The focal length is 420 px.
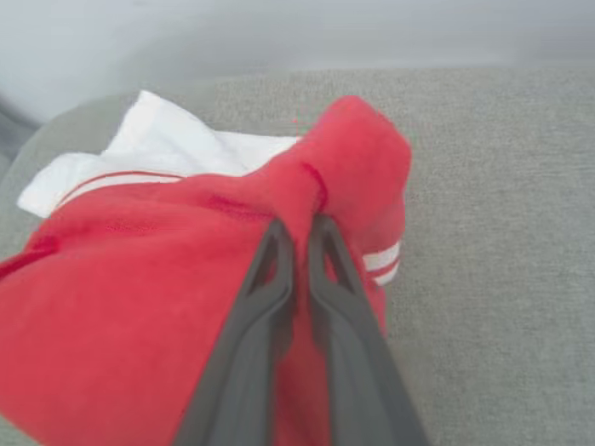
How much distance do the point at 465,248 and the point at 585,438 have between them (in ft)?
0.307

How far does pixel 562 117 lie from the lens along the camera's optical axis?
9.25 inches

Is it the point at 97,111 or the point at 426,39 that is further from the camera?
the point at 426,39

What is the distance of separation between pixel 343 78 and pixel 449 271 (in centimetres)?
14.4

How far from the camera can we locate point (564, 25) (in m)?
0.363

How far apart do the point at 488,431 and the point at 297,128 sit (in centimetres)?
18.4

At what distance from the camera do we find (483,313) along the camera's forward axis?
193 mm

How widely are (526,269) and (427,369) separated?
0.228ft

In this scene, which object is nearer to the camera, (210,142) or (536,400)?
(536,400)

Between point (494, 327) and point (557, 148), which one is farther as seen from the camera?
point (557, 148)

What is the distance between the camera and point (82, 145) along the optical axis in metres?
0.281

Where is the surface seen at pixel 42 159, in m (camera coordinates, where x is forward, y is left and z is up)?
(0.285, 0.172, 0.043)

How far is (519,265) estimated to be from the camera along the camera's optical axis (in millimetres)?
199

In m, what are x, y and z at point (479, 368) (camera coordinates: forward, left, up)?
(0.184, -0.081, -0.064)

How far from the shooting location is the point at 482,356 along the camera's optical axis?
18.6cm

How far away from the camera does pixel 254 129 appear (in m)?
0.258

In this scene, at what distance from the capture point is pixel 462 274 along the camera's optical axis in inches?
7.93

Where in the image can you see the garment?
(118, 287)
